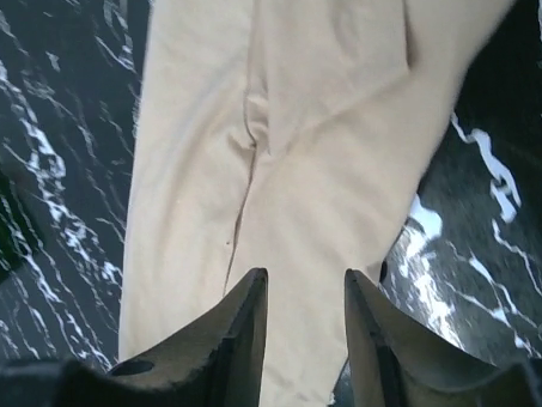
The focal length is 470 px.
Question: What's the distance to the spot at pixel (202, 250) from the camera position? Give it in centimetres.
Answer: 37.8cm

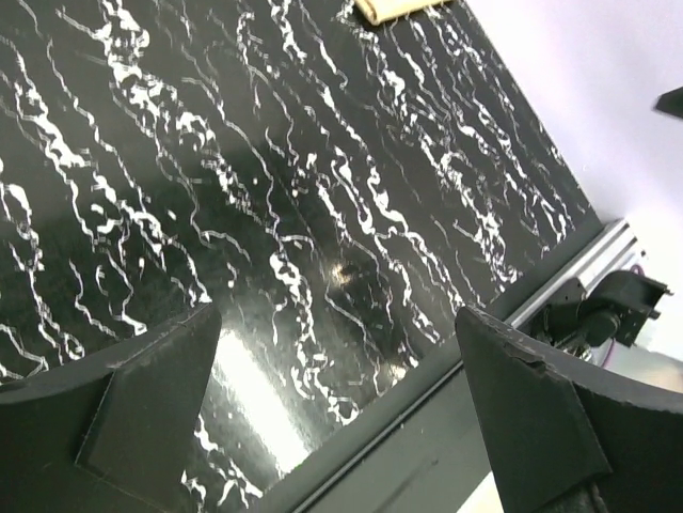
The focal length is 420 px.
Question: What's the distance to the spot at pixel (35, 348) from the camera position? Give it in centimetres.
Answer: 36.0cm

